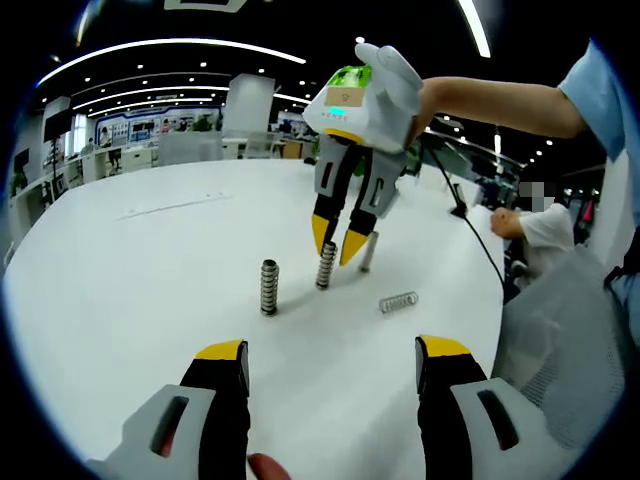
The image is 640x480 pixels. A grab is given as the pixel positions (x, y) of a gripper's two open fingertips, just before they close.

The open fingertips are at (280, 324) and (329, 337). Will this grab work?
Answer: No

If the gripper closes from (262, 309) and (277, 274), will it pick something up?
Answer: Yes

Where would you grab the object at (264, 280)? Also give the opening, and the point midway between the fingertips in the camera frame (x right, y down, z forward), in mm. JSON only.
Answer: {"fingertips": [[250, 285], [289, 296]], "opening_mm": 39, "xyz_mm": [-54, 44, 186]}

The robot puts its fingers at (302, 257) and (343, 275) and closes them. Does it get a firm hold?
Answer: Yes

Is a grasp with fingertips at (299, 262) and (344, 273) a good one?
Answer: Yes

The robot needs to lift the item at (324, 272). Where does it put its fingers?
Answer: [[301, 265], [344, 271]]

